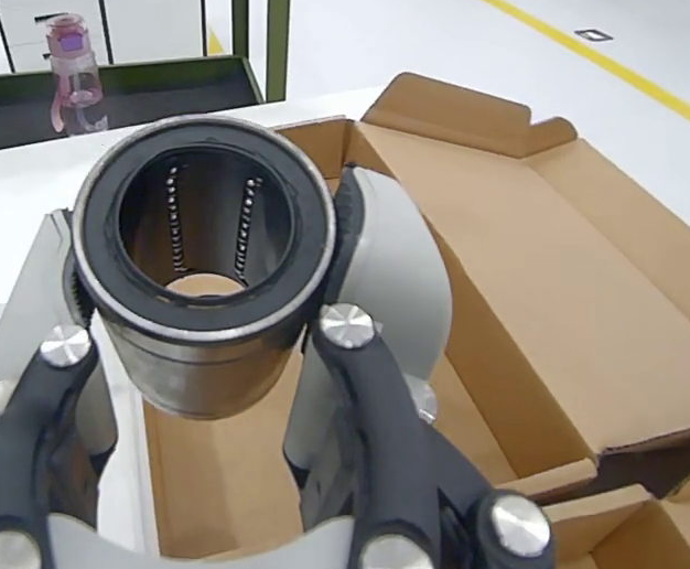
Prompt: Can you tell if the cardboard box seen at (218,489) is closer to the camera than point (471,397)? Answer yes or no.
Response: yes

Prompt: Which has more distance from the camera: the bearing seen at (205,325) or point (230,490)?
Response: It would be point (230,490).

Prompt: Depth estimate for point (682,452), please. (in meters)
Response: 0.278 meters from the camera.

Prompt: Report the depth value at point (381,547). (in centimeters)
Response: It's roughly 6.5 centimeters from the lens.

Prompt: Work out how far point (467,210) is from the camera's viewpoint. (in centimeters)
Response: It's roughly 42.0 centimeters from the lens.

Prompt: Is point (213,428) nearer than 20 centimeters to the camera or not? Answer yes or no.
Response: no

